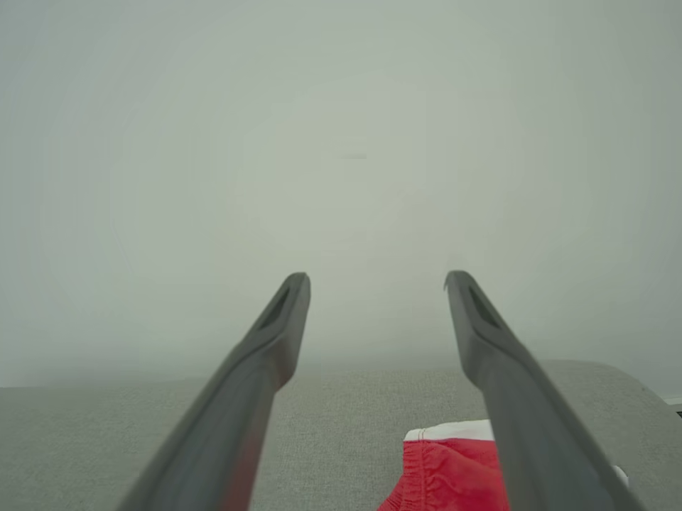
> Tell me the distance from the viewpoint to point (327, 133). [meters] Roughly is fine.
approximately 0.40 meters
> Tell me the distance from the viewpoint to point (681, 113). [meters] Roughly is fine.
approximately 0.36 meters
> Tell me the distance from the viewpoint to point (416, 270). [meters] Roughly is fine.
approximately 0.46 meters
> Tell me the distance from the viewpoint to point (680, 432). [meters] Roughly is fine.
approximately 0.29 meters
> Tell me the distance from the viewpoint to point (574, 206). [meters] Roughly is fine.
approximately 0.40 meters
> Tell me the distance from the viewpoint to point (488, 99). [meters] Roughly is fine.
approximately 0.36 meters
